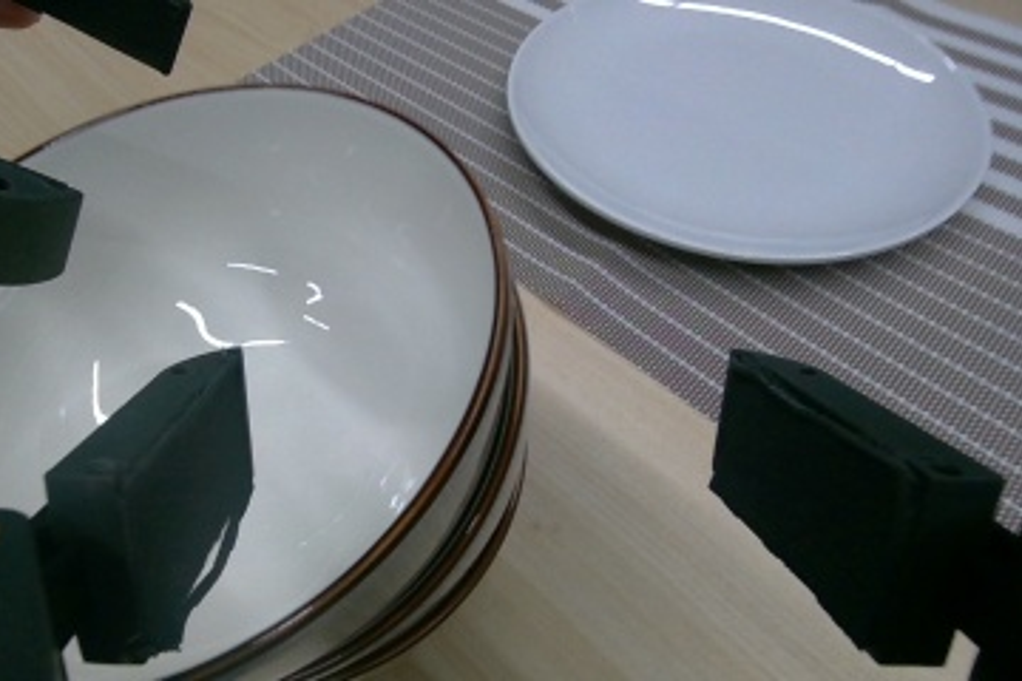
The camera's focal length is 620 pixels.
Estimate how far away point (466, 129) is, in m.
0.30
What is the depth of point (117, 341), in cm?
15.3
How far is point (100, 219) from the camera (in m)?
0.14
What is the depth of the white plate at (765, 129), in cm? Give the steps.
True span ~ 19.4 cm
Edges: (518, 131), (989, 131)
Span in pixels = 989 - 518 = 471 px
Depth = focal length * true span / span in pixels = 620 * 19.4 / 471 = 25.5 cm
